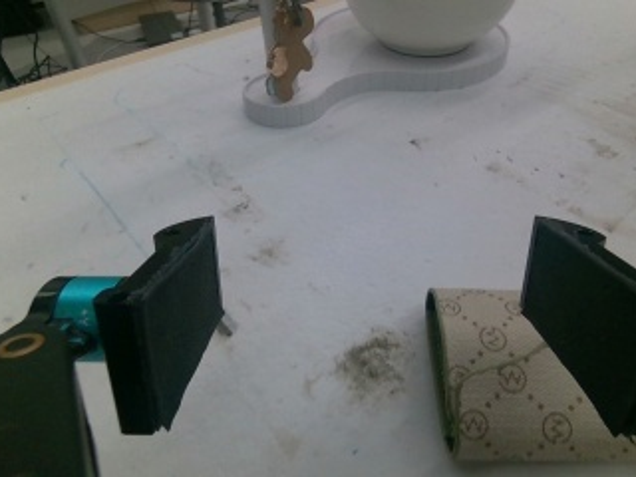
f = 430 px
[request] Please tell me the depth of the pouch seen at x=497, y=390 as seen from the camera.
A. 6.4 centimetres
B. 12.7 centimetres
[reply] B
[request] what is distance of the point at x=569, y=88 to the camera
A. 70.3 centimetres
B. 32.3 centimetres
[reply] B
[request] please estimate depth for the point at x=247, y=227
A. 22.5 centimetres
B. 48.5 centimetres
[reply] A
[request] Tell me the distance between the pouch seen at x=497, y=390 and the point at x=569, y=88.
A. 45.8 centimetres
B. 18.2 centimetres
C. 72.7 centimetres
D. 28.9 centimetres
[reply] D
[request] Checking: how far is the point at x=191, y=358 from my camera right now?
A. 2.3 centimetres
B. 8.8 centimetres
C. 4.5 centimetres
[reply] B
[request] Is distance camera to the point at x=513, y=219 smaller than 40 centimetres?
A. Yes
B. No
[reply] A
